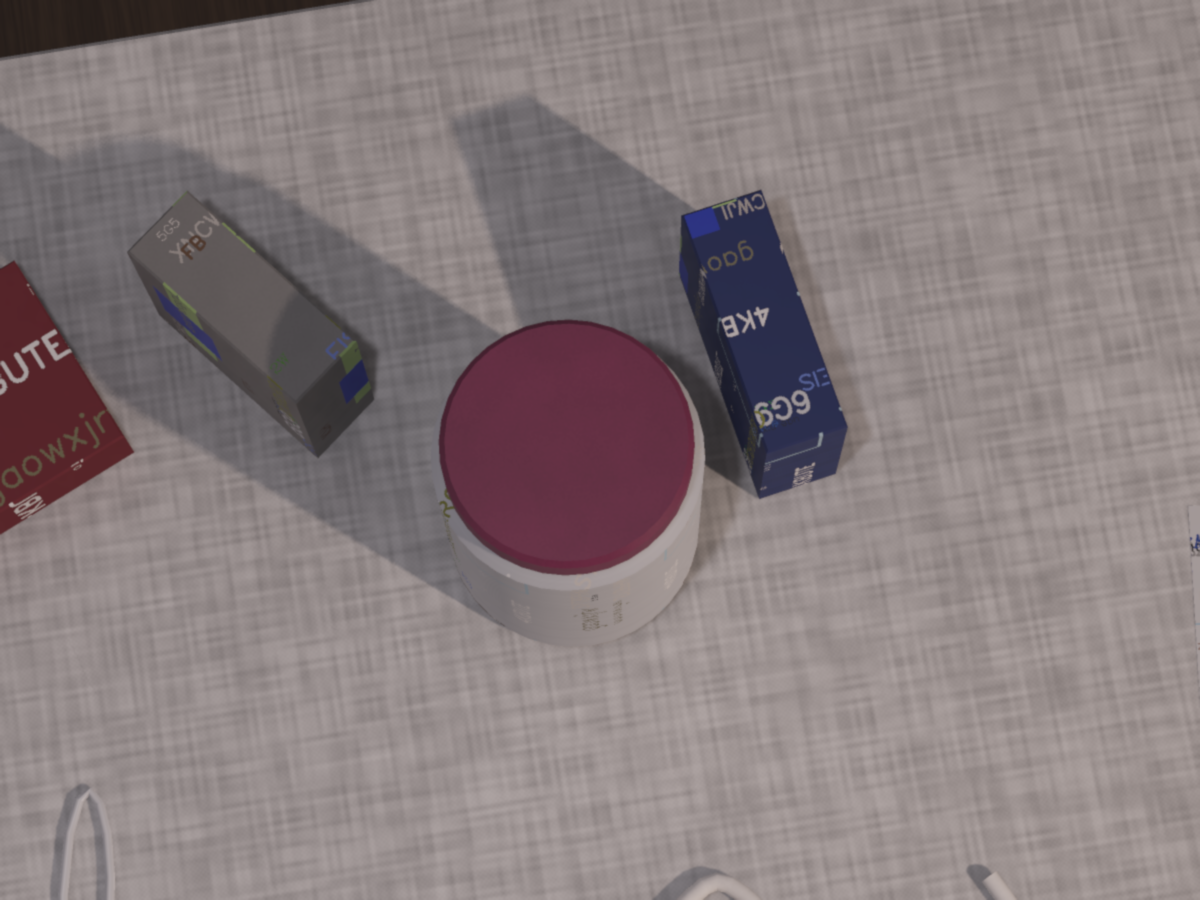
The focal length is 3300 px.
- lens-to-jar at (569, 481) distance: 1051 millimetres
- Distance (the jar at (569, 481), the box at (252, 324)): 135 millimetres
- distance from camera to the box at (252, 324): 1115 millimetres
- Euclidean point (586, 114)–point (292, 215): 114 millimetres
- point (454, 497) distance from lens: 1051 millimetres
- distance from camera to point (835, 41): 1221 millimetres
